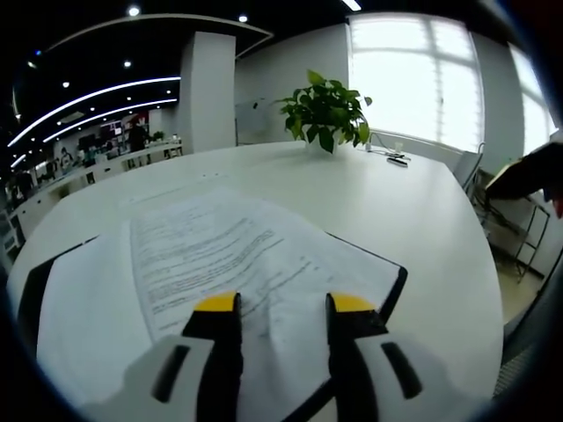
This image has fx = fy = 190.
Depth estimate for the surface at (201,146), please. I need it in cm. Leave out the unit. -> 239.9
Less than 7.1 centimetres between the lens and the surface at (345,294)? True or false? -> False.
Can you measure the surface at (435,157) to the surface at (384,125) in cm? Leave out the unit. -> 71.7
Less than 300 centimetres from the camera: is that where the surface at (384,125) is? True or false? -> True.
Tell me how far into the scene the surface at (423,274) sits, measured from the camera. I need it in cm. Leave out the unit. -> 13.7
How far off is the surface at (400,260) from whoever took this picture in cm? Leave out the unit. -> 16.1
